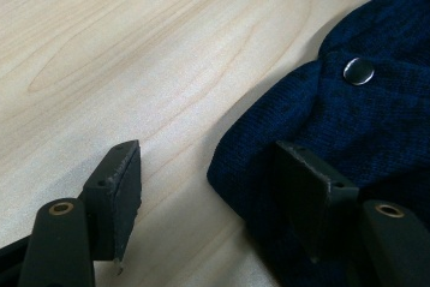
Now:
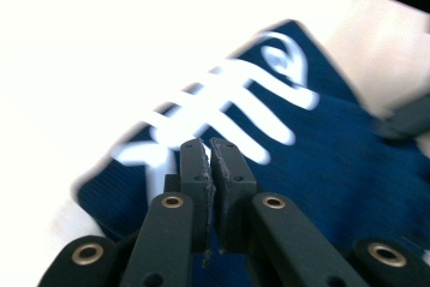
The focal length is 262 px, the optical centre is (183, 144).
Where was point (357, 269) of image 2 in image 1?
on the gripper
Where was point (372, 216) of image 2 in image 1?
out of view
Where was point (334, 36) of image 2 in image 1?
out of view
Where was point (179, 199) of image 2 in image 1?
on the gripper
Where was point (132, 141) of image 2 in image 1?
moved
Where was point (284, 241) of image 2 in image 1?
on the gripper
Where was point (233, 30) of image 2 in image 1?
out of view
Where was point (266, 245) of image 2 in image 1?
on the gripper
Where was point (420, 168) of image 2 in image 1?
out of view
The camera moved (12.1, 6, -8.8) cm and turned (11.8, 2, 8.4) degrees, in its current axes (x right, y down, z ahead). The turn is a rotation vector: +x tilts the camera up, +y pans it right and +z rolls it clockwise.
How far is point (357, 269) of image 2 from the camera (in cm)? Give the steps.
Same point in image 1: it moves with the camera, so can't triangulate
Depth ≈ 5.5 cm
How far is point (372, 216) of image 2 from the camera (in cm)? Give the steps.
Same point in image 1: out of view, so can't triangulate
Depth ≈ 15.3 cm
